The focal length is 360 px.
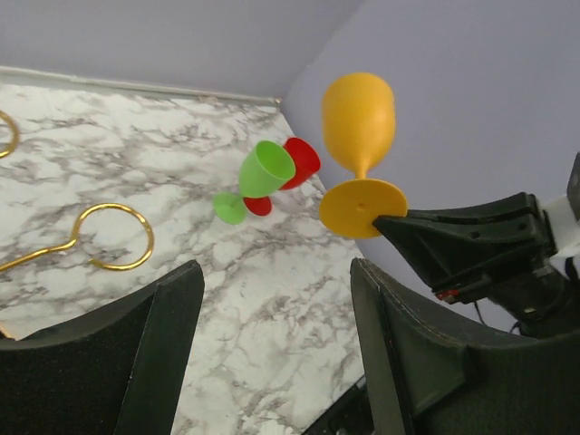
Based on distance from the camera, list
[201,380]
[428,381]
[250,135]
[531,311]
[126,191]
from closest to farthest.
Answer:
[428,381] → [531,311] → [201,380] → [126,191] → [250,135]

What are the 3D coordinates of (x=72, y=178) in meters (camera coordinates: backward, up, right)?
(-0.548, 0.069, -0.343)

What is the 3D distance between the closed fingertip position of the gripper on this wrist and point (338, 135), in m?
0.23

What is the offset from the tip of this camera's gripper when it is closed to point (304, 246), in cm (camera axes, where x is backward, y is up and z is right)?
(-65.0, -3.7, 3.1)

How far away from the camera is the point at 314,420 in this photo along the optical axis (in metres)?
0.60

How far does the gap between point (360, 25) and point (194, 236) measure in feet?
2.14

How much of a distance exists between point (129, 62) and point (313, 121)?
495 mm

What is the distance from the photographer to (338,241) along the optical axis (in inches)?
34.85

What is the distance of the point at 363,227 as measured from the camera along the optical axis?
1.054 ft

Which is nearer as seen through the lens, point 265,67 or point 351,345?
point 351,345

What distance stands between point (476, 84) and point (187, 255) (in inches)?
26.11

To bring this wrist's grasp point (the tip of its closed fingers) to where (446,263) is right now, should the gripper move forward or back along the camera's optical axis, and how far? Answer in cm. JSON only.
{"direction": "forward", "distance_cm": 15.7}

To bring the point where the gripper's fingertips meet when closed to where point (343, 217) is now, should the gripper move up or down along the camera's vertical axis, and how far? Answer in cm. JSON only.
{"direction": "up", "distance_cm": 2.3}

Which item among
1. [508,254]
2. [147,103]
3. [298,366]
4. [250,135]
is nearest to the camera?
[508,254]

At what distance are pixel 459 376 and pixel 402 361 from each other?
28mm

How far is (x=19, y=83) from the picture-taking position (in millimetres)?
570

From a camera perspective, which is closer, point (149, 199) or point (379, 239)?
point (149, 199)

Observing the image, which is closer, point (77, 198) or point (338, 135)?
point (338, 135)

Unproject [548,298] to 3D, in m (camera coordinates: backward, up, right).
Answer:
(-0.291, -0.063, 0.212)

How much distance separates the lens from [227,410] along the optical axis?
0.52 m

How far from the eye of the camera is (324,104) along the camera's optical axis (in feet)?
1.25

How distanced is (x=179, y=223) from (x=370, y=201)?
42.5 centimetres

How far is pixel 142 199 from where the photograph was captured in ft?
1.99

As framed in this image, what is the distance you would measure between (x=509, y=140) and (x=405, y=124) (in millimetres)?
223

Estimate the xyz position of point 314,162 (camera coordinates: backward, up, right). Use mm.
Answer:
(-693, 116, 42)

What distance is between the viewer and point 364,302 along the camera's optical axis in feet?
0.40

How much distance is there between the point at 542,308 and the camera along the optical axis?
295 millimetres
